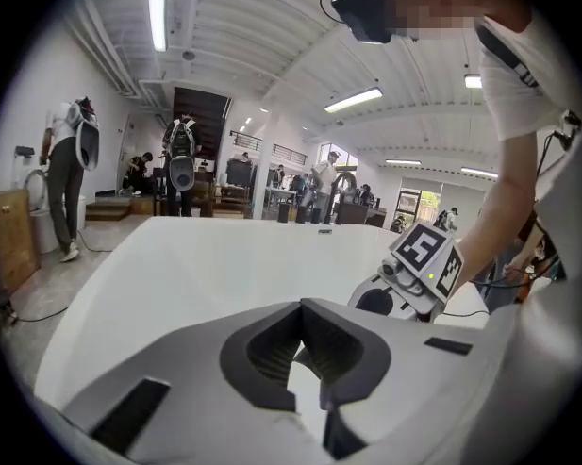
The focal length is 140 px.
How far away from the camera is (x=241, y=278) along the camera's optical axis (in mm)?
549

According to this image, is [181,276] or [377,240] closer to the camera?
[181,276]

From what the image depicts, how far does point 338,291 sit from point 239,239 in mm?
761

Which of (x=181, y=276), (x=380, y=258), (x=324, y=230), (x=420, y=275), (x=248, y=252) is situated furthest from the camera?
(x=380, y=258)

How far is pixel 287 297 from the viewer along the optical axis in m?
0.695

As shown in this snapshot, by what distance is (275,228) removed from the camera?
58.8 cm

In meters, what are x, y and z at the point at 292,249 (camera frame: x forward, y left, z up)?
(0.655, -0.009, -0.079)

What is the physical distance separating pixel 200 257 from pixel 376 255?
1142 mm

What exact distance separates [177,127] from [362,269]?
2309 mm

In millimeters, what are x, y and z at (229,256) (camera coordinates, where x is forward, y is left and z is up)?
(504, 228, -88)

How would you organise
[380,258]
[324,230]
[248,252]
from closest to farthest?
[248,252]
[324,230]
[380,258]

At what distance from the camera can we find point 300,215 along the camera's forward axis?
2.148 feet

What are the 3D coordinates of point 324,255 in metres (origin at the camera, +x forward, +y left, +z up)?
(0.776, -0.184, -0.126)

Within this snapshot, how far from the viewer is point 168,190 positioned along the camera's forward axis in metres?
1.364

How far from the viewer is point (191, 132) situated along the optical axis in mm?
1186

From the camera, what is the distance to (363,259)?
1029 mm

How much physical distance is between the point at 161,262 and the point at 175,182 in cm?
135.0

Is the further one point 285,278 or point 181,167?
point 181,167

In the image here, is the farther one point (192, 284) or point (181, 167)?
point (181, 167)

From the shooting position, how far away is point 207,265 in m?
0.461

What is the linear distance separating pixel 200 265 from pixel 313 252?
1.701 feet

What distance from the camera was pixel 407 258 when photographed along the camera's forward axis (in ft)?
0.480

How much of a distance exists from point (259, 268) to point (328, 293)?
52.1 cm
